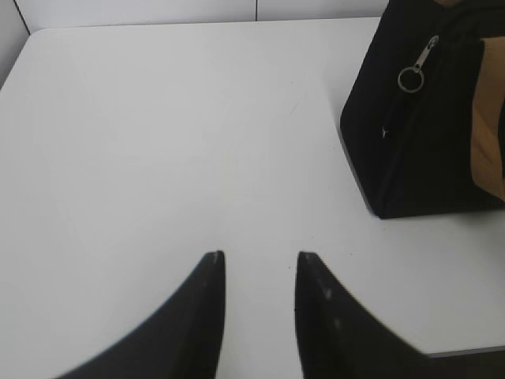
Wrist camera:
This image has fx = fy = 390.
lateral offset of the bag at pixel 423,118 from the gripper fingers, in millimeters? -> Looks like 131 millimeters to the right.
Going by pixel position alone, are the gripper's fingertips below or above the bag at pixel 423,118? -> In the image, the gripper's fingertips are below the bag at pixel 423,118.
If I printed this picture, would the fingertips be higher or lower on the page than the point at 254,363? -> In the picture, the fingertips appear higher than the point at 254,363.
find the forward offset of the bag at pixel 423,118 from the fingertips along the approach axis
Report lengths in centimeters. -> The bag at pixel 423,118: 20.9 centimeters.
